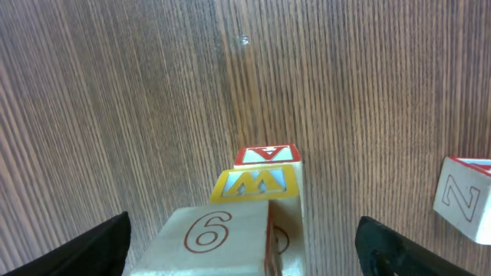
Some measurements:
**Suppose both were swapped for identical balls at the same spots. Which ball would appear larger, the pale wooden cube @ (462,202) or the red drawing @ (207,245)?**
the red drawing

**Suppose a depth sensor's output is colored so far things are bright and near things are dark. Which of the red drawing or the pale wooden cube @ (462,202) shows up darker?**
the red drawing

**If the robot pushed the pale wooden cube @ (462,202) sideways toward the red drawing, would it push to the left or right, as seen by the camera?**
left

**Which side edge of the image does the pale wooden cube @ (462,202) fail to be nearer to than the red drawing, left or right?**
left

